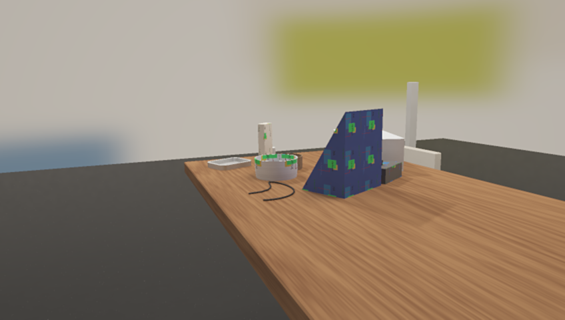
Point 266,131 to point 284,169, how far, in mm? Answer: 205
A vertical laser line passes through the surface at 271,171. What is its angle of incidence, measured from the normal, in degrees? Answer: 87
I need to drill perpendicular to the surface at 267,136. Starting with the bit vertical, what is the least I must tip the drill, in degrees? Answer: 90
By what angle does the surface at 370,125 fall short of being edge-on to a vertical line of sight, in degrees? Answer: 0
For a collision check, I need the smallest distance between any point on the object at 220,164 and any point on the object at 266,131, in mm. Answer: 23
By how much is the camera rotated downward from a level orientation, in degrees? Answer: 10
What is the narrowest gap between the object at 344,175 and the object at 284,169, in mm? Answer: 73
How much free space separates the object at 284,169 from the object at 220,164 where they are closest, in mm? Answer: 88
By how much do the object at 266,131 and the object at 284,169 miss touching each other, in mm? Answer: 96
